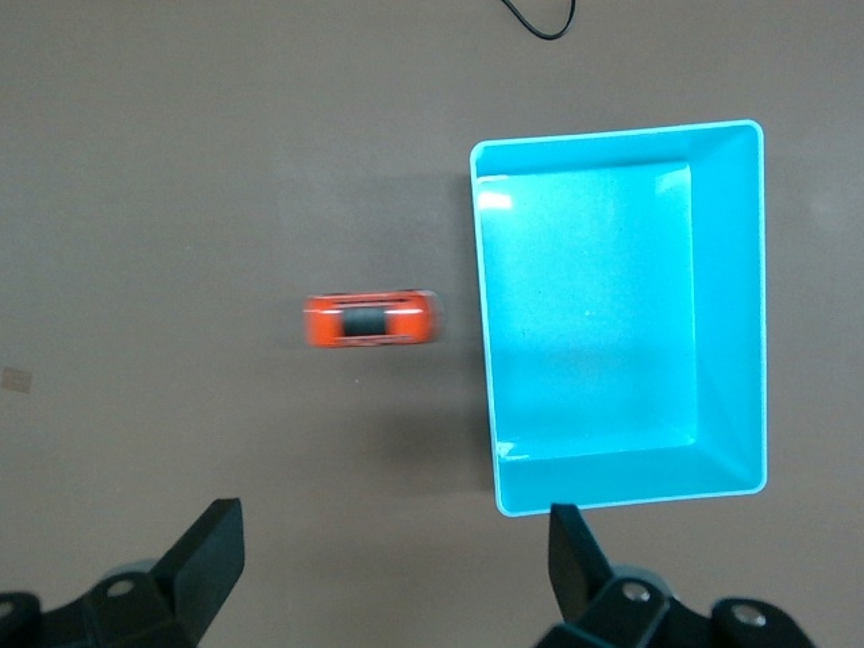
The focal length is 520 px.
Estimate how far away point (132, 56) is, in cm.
50.4
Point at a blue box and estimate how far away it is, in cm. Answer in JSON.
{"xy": [623, 239], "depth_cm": 53.3}
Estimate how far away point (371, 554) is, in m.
0.567
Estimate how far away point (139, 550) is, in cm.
56.2
